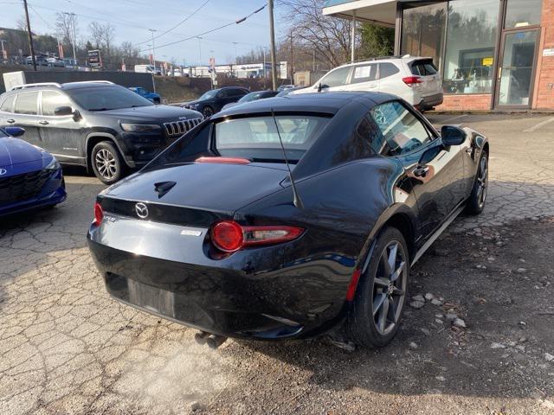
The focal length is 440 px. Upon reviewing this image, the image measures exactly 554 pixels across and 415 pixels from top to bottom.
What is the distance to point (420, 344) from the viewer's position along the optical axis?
263cm

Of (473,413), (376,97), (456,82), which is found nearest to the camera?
(473,413)

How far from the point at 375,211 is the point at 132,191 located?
4.58ft

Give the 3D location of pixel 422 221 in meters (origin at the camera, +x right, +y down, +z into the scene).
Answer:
(1.04, 0.10, 3.12)

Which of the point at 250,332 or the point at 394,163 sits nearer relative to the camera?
the point at 250,332

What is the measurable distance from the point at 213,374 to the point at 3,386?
118cm

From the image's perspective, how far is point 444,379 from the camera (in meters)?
2.31

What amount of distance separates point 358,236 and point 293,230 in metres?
0.41

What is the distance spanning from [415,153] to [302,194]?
55.1 inches

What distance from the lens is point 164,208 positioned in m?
2.27

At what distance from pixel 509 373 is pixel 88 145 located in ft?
22.6

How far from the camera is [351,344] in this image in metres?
2.61

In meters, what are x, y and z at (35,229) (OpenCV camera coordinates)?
(-2.86, 0.26, 5.17)

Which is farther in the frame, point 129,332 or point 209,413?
point 129,332

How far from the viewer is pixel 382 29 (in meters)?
23.5

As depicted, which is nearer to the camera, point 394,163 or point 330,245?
point 330,245

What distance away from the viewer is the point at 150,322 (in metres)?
3.04

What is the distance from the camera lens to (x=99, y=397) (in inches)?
91.4

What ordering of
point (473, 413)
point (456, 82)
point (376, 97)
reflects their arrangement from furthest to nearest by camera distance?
point (456, 82) → point (376, 97) → point (473, 413)

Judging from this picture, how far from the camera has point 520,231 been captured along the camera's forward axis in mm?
4324

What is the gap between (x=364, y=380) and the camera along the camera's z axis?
2.34 m

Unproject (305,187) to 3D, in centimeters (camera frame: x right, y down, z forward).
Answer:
(15, -11, 226)

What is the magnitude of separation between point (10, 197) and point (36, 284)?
5.75ft
